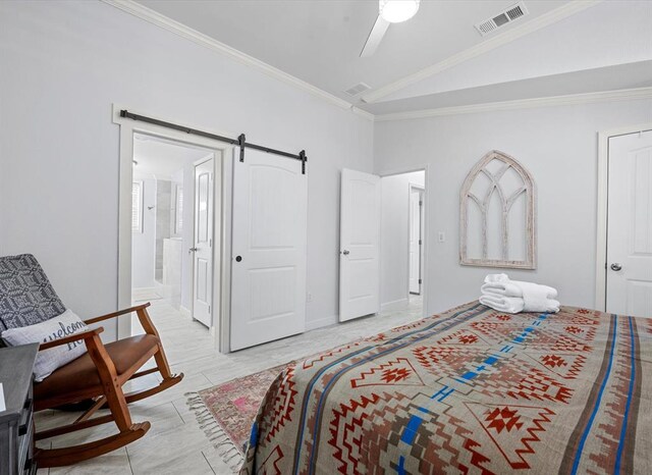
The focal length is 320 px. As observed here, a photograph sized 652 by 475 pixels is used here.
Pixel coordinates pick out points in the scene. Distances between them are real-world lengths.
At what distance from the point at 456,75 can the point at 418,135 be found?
946 mm

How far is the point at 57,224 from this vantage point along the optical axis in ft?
7.21

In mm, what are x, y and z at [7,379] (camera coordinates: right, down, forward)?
(-1191, 532, 1212)

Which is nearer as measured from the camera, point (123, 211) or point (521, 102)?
point (123, 211)

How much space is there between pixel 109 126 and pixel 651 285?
4545mm

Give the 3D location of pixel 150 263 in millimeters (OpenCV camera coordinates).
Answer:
(-3588, 530, 6613)

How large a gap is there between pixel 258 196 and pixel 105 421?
7.05 ft

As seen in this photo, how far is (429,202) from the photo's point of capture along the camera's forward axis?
13.3ft

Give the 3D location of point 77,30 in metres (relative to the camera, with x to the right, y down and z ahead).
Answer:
(-1.73, -1.45, 2.26)

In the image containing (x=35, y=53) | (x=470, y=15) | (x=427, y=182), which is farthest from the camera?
(x=427, y=182)

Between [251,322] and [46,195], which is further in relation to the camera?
[251,322]

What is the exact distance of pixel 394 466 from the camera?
0.77 m

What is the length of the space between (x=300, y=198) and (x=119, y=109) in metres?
1.83

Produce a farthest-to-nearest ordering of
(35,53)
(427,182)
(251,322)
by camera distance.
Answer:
(427,182) > (251,322) > (35,53)

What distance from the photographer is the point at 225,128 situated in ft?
10.0

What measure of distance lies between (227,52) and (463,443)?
340 cm

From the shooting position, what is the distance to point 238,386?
2375 mm

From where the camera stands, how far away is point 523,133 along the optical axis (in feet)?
11.2

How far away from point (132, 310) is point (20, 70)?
1.68 metres

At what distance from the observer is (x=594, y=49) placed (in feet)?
8.56

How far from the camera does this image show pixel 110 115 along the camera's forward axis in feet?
7.82

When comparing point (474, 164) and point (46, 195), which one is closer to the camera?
point (46, 195)

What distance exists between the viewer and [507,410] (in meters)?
0.80
